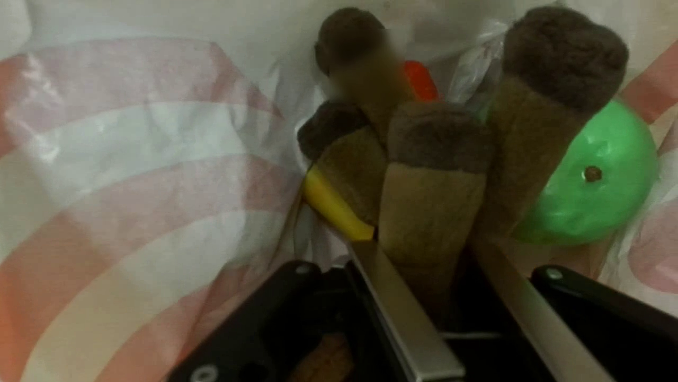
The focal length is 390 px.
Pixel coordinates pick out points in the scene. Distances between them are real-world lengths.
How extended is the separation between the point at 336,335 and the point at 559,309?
61 mm

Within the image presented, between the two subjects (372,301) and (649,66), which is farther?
(649,66)

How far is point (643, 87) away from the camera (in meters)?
0.196

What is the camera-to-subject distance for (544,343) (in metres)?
0.084

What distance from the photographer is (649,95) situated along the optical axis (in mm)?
196

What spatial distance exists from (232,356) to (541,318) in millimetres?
71

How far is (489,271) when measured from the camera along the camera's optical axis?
0.112m

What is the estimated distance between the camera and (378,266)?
11.1cm

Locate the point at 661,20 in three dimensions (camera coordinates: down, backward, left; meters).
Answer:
(-0.085, -0.192, -0.158)

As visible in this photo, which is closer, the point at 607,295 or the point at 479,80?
the point at 607,295

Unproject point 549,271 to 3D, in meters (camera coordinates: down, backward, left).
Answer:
(0.025, -0.124, -0.067)

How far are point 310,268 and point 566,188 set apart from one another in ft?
0.373

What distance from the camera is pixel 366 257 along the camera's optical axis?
11.7 cm

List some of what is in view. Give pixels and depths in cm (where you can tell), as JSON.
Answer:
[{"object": "green apple", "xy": [593, 174], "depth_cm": 15.9}, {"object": "moose", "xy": [431, 207]}]

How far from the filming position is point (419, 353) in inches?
2.96

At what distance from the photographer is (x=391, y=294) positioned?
0.099 m
